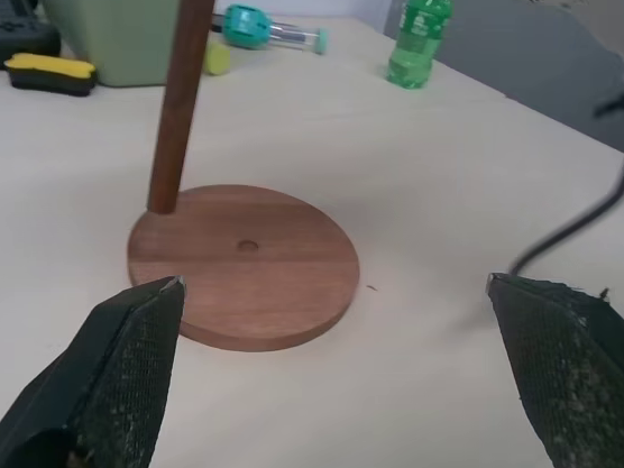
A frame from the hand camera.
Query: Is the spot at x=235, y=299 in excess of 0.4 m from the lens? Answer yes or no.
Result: No
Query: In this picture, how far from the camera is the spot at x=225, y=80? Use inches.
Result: About 19.9 in
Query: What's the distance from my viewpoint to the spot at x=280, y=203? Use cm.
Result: About 31.1 cm
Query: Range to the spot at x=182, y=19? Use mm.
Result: About 175 mm
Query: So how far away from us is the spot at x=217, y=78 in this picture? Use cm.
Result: About 50.7 cm
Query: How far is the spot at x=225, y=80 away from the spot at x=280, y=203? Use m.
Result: About 0.259 m
